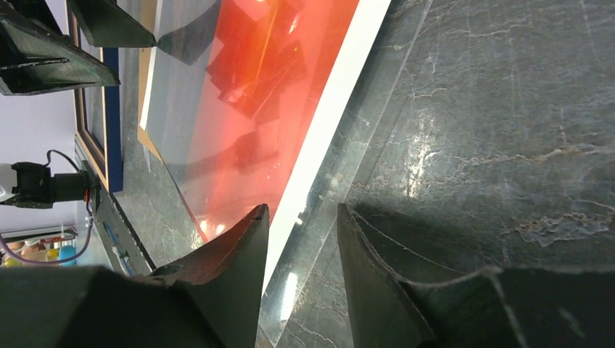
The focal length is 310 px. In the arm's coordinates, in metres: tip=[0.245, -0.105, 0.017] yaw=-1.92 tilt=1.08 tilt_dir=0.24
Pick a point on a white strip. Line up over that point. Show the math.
White strip: at (293, 191)
Spot straight below the gripper: (326, 207)
Gap right in the image: about -0.021 m
Gap up in the image: about 0.006 m
Image right, in the arm's axes = (cos(yaw), sin(yaw)) = (cos(-1.92), sin(-1.92)) = (-0.342, -0.940)
Image up, in the arm's axes = (-sin(yaw), cos(yaw)) = (0.940, -0.342)
Move = gap right * image right + gap up * image up = -0.021 * (-0.342, -0.940) + 0.006 * (0.940, -0.342) = (0.013, 0.018) m
New position = tip + move = (0.245, -0.105) + (0.013, 0.018) = (0.258, -0.087) m
Distance to move = sqrt(0.013^2 + 0.018^2) = 0.022 m
Lined up already (within 0.02 m)? 0.022 >= 0.02, so no
